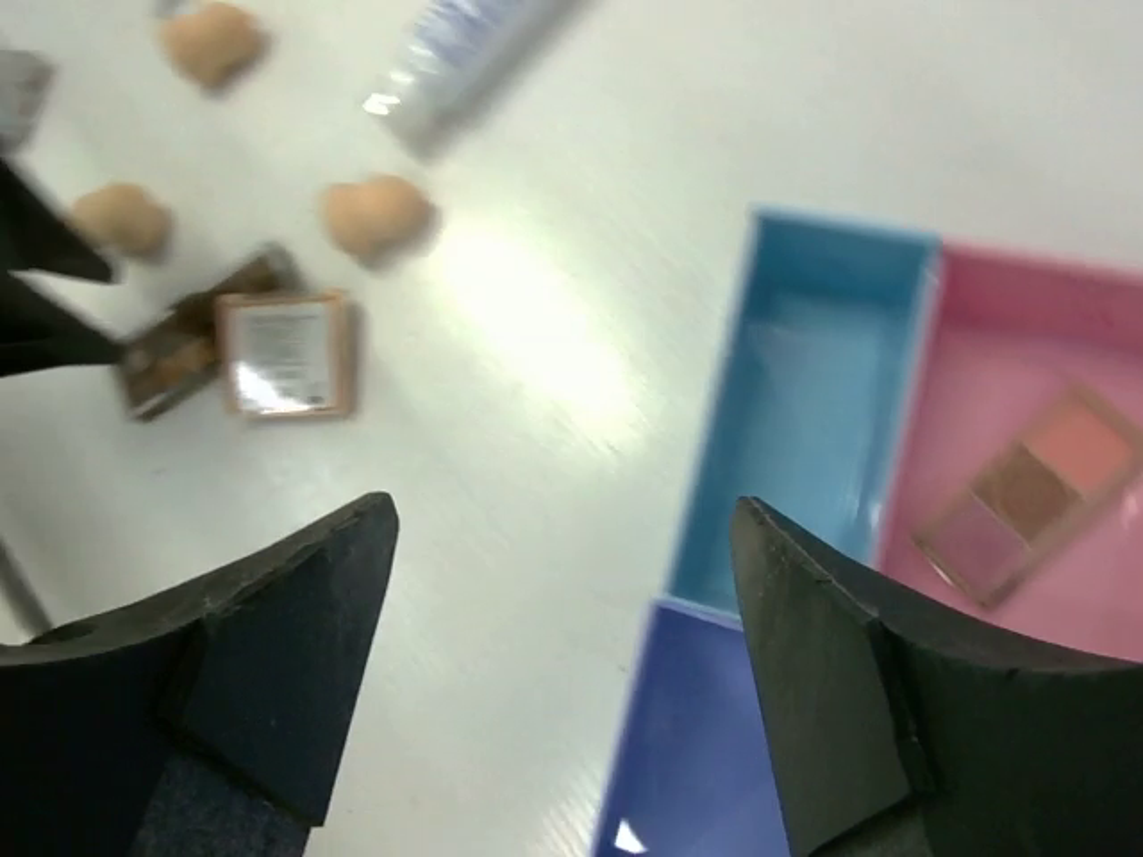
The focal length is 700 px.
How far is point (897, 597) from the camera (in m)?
0.091
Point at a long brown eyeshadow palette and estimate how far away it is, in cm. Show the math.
Position in the image: (1077, 456)
Edges: (998, 456), (1072, 536)
Apparent size = sqrt((1072 - 998)^2 + (536 - 456)^2) = 109 px
Actual size ≈ 4.7 cm
Depth = focal length * actual size / apparent size = 700 * 4.7 / 109 = 30.2 cm
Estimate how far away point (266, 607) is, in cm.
9.1
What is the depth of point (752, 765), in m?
0.325
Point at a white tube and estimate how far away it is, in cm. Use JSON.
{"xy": [461, 40], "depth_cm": 37.3}
